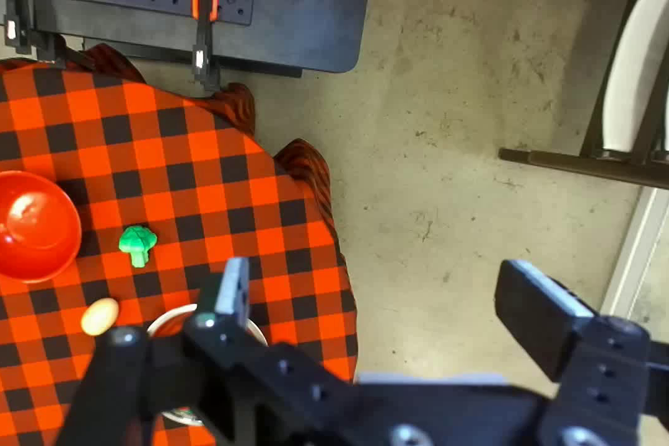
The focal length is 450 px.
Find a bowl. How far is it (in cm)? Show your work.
Position in the image: (18, 214)
Opposite edges: (7, 277), (33, 174)
Size in the image = √((33 − 7)² + (277 − 174)²) = 106 px
Actual size ≈ 15.7 cm
Distance = focal length × actual size ÷ size in the image = 450 × 15.7 ÷ 106 = 66.7 cm
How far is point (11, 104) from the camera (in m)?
0.641
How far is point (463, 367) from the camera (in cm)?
159.8
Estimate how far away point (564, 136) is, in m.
1.431
